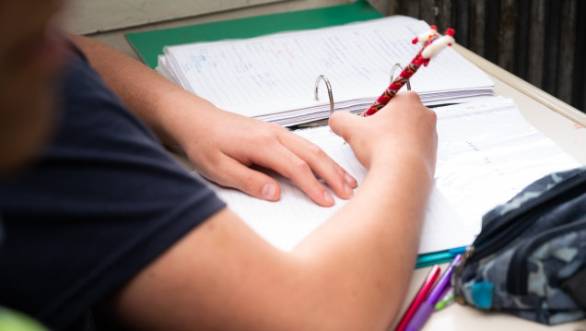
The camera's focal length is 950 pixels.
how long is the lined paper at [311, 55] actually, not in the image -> 11.9 inches
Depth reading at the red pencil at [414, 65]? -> 27.9 inches
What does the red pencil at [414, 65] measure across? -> 0.3 inches
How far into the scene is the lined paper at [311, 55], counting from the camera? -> 36.6 inches
